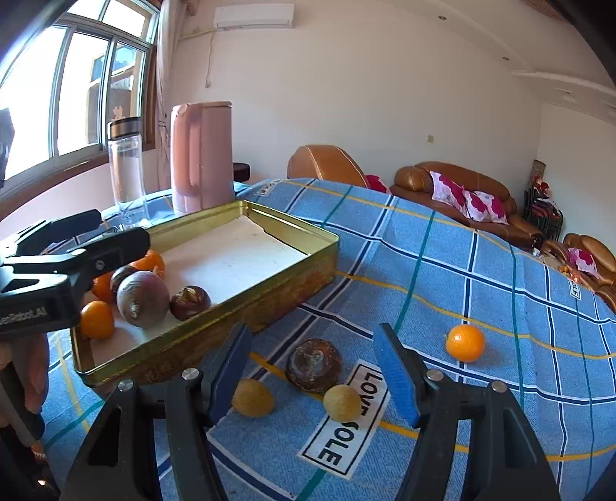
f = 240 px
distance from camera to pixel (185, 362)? Approximately 15 centimetres.
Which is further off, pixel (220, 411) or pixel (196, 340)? Pixel (196, 340), I'd say.
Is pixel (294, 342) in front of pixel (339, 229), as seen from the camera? Yes.
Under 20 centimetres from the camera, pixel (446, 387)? Yes.
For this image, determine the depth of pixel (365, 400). Estimated at 15 centimetres.
